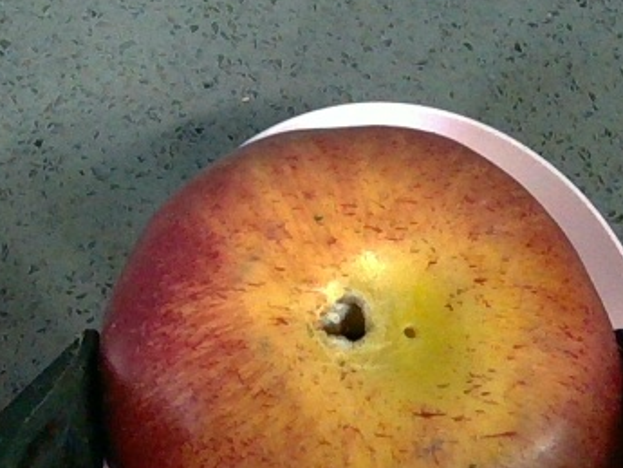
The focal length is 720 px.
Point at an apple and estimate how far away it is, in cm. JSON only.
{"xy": [365, 378], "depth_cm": 8.0}
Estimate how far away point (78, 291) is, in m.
0.192
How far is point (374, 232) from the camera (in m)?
0.088
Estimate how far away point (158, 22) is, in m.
0.229
